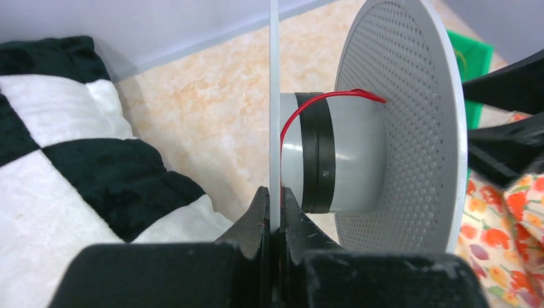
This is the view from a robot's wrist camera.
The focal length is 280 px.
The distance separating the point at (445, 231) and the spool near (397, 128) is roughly 5.5 centimeters.
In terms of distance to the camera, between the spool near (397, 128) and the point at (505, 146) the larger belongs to the point at (505, 146).
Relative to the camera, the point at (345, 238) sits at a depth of 19.9 centimeters.
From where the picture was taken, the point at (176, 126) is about 52.1 centimeters away.
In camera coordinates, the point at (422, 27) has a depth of 11.3 centimeters.
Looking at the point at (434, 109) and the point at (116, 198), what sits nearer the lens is the point at (434, 109).
